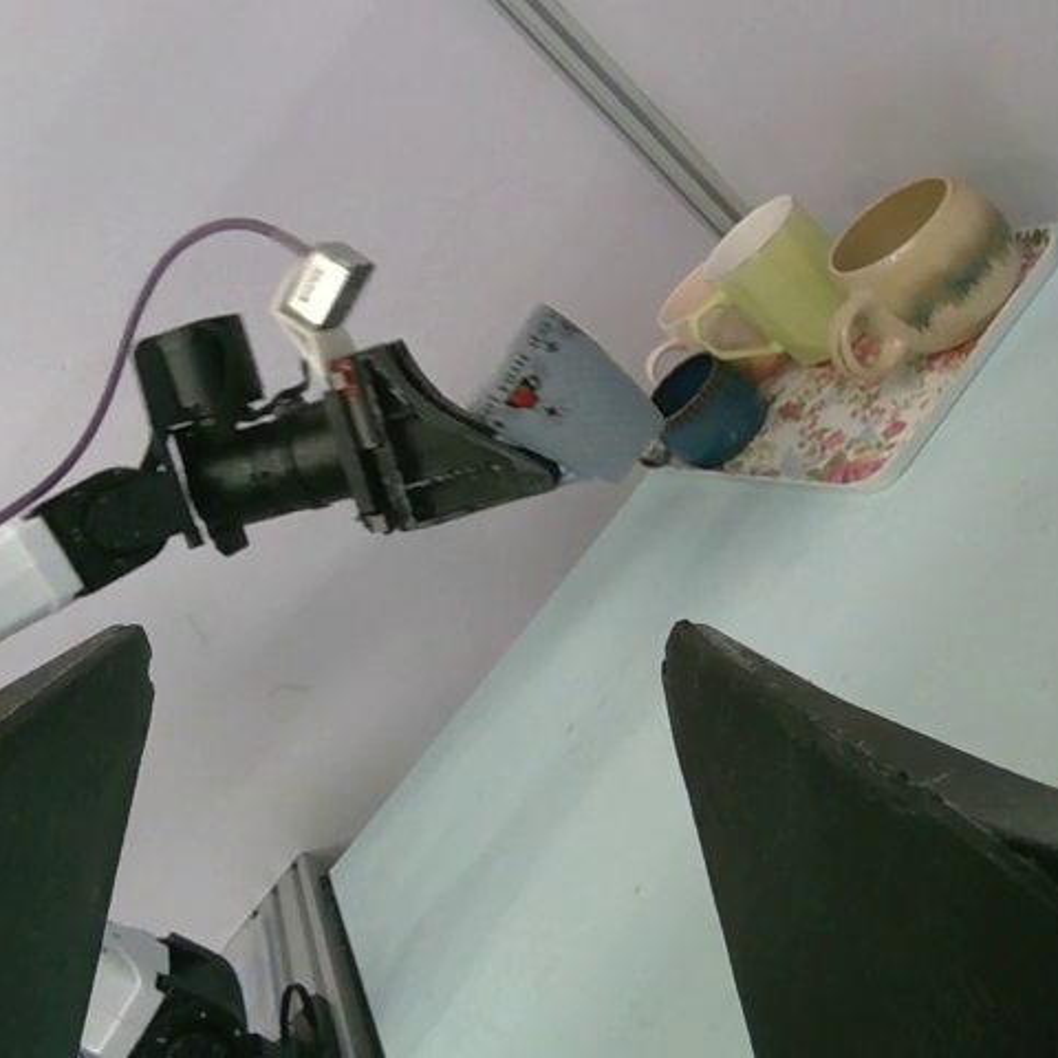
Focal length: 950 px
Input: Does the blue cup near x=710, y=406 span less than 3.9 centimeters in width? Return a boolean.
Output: false
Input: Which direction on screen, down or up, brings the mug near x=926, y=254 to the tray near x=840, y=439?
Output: down
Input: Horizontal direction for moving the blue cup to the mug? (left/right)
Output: right
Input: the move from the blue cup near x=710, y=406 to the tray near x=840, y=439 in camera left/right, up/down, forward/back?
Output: right 6 centimeters, then down 3 centimeters, then back 8 centimeters
